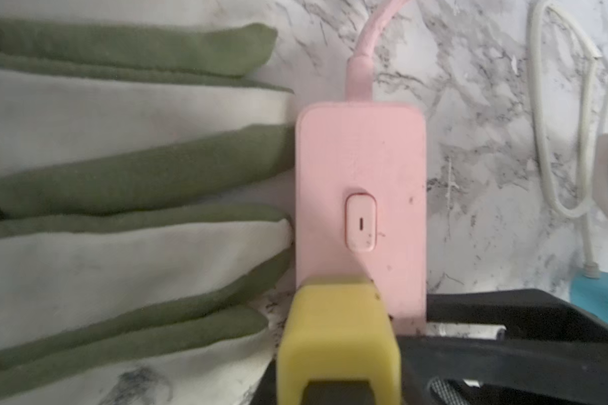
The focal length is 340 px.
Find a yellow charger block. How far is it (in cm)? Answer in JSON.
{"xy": [337, 338], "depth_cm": 6.6}
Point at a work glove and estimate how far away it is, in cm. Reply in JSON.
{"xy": [66, 43], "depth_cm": 8.5}
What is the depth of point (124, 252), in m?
0.091
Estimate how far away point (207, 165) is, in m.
0.104
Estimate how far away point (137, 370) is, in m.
0.092
